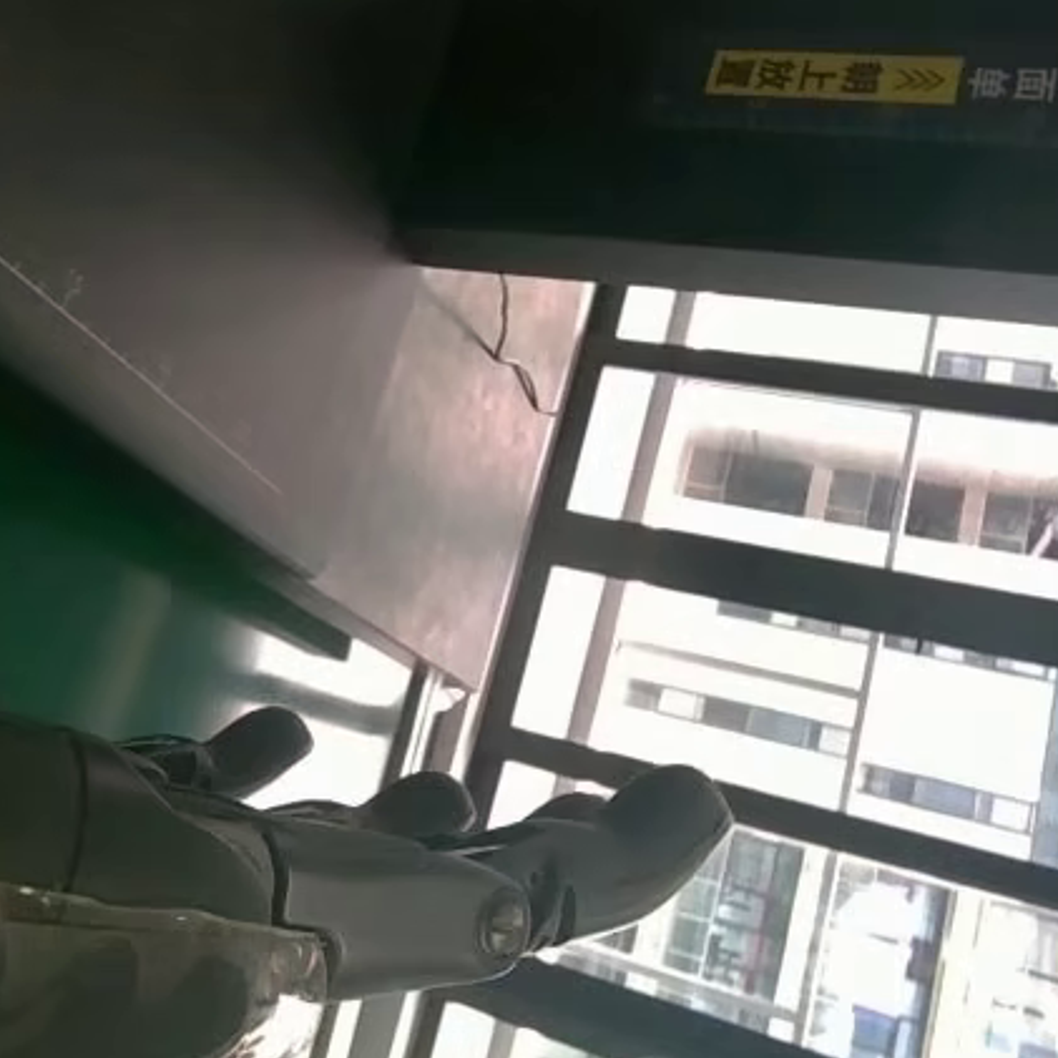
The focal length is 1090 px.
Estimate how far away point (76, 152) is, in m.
0.241
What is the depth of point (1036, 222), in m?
0.326
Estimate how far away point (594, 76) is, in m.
0.373
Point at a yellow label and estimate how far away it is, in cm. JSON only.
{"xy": [755, 71], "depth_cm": 35.7}
